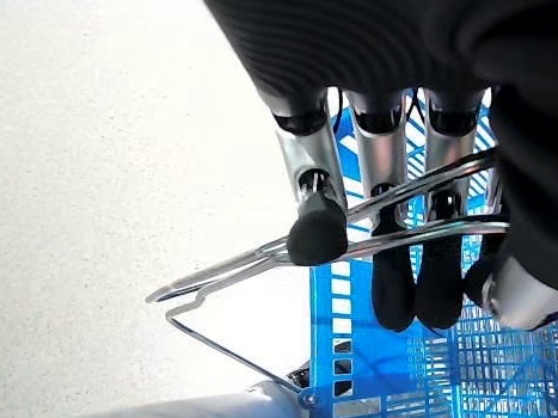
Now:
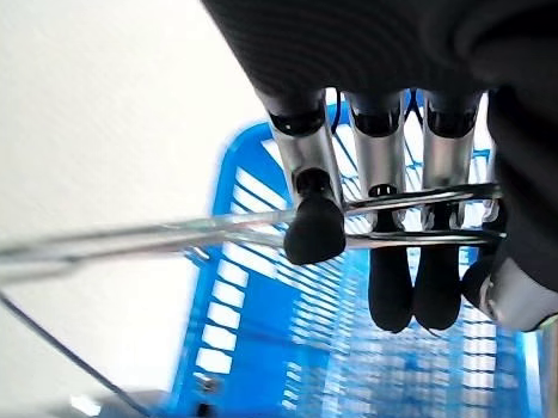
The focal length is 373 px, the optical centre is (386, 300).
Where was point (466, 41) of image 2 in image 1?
on the gripper
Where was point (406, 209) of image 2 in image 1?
moved
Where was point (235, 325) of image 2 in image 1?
[340, 301]
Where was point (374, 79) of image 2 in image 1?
on the gripper
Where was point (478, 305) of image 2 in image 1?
on the gripper
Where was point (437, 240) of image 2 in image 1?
moved
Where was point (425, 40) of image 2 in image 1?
on the gripper
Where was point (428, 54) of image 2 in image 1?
on the gripper
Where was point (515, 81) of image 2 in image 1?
on the gripper
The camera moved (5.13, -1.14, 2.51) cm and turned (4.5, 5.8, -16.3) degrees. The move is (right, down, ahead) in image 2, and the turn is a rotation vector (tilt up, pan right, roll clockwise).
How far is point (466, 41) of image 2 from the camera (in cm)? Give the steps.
Same point in image 1: it moves with the camera, so can't triangulate
Depth by eye ≈ 5.4 cm
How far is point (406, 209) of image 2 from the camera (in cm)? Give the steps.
Same point in image 1: it moved, so can't triangulate
Depth by eye ≈ 13.7 cm
